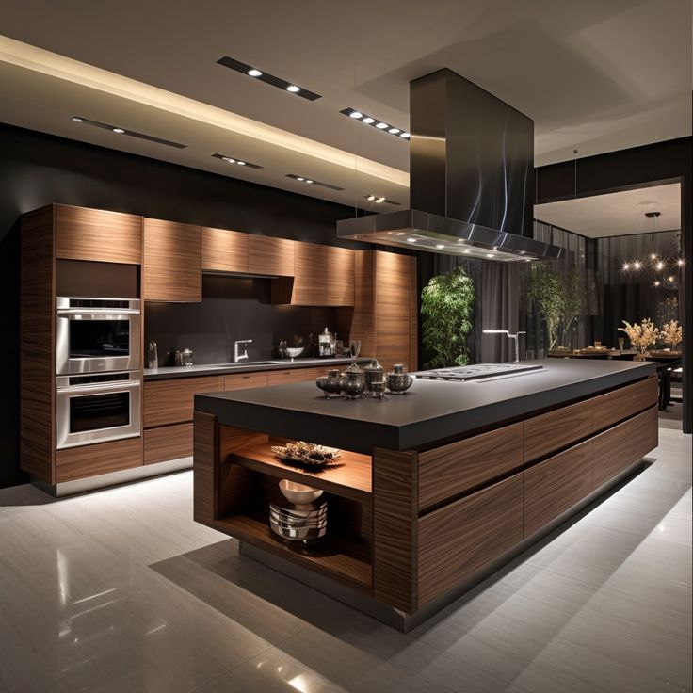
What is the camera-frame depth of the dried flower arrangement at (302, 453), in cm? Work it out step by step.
Opposite edges: (271, 447), (339, 460)
Real size parallel to the image plane ≈ 33.3 cm
Size in pixels = sqrt((339 - 271)^2 + (460 - 447)^2) = 69 px
Focal length ≈ 560 px
Distance = focal length * real size / size in pixels = 560 * 33.3 / 69 = 270.3 cm
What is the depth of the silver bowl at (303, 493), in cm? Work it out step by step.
Opposite edges: (278, 483), (321, 496)
Real size parallel to the image plane ≈ 20.9 cm
Size in pixels = sqrt((321 - 278)^2 + (496 - 483)^2) = 45 px
Distance = focal length * real size / size in pixels = 560 * 20.9 / 45 = 260.1 cm
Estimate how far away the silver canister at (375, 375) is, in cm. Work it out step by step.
Opposite edges: (372, 359), (376, 396)
Real size parallel to the image plane ≈ 19.6 cm
Size in pixels = sqrt((376 - 372)^2 + (396 - 359)^2) = 37 px
Distance = focal length * real size / size in pixels = 560 * 19.6 / 37 = 296.6 cm
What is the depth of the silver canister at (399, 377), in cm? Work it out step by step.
Opposite edges: (399, 364), (399, 394)
Real size parallel to the image plane ≈ 16.1 cm
Size in pixels = 394 - 364 = 30 px
Distance = focal length * real size / size in pixels = 560 * 16.1 / 30 = 300.5 cm
